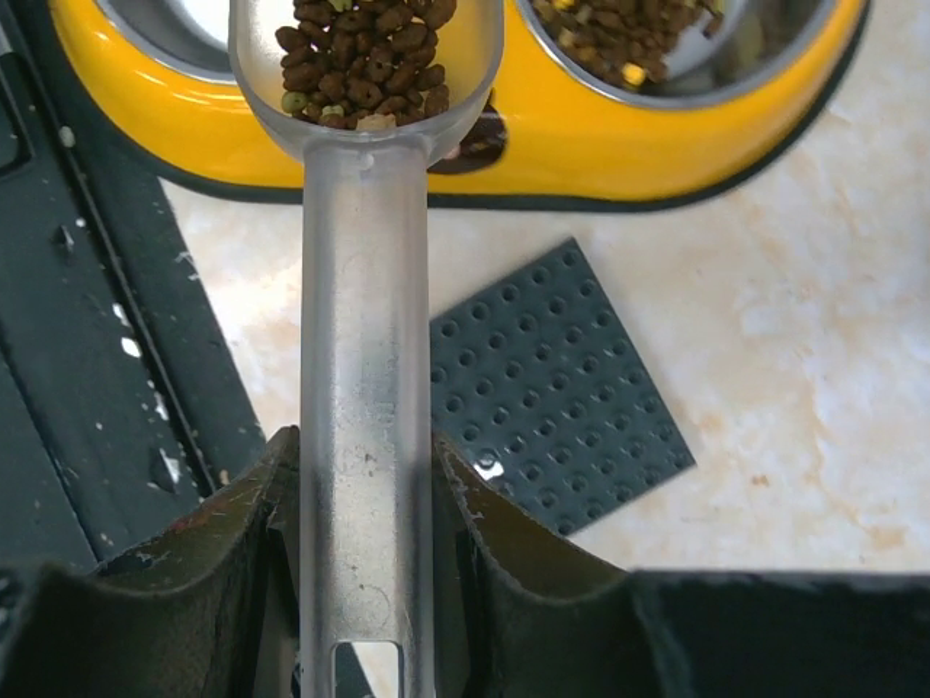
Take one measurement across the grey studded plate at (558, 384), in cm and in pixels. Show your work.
Physical span: about 12.6 cm
Edges: (479, 291), (607, 513)
Span in the image = sqrt((607 - 479)^2 + (513 - 291)^2) = 256 px
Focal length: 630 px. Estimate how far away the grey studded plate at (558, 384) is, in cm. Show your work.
Distance from the camera = focal length * physical span / span in the image = 630 * 12.6 / 256 = 31.0 cm
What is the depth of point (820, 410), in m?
0.310
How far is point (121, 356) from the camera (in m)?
0.305
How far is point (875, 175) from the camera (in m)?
0.296
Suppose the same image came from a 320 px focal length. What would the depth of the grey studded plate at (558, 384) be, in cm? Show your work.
Distance from the camera = focal length * physical span / span in the image = 320 * 12.6 / 256 = 15.8 cm
